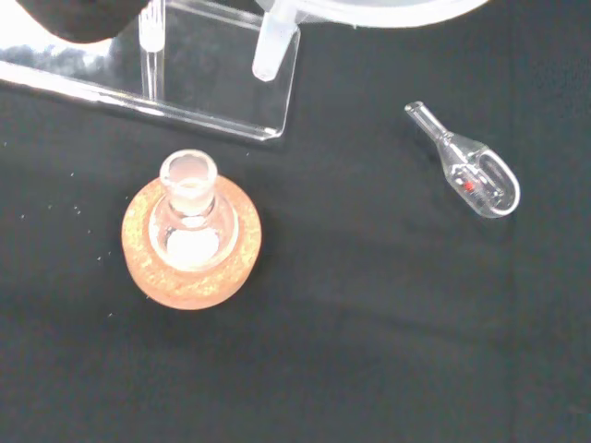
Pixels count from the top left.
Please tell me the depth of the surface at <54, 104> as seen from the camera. 36.6 cm
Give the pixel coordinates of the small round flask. <190, 207>
